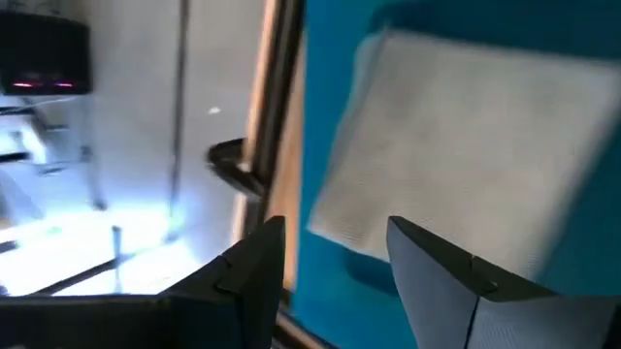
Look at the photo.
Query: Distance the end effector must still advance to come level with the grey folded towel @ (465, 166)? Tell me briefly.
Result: Close to 96mm.
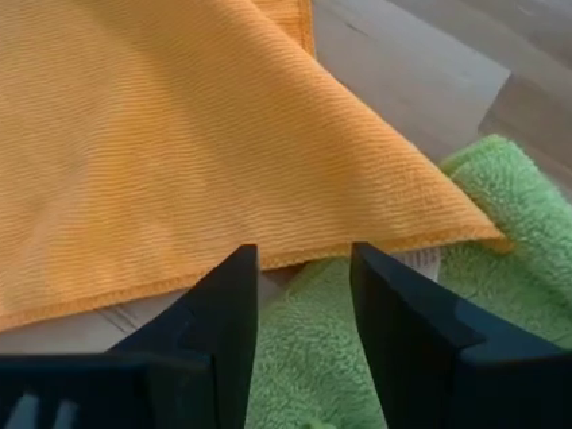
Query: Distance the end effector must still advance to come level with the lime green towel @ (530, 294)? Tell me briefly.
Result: Close to 50mm.
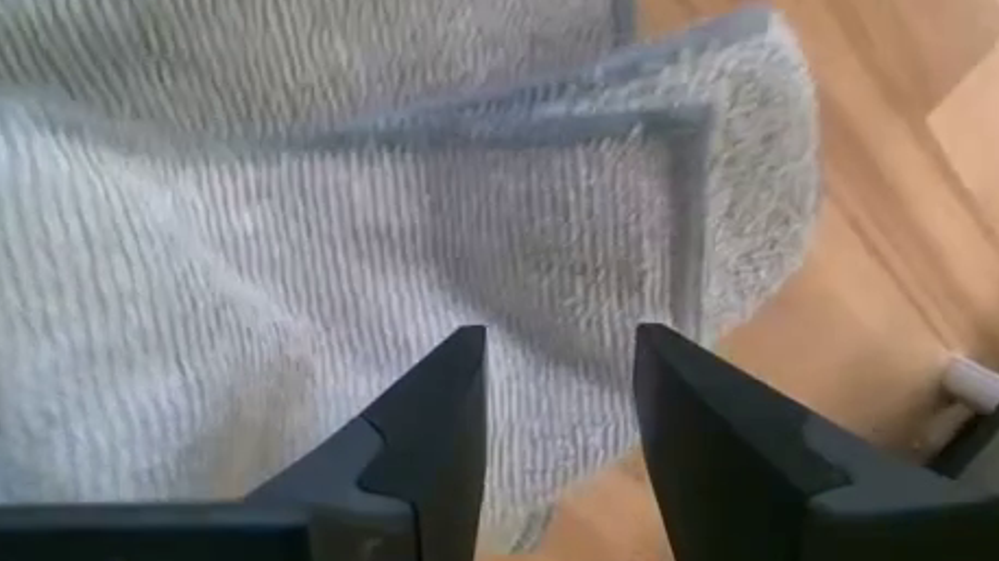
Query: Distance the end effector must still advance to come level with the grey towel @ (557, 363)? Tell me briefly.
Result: Close to 31mm.
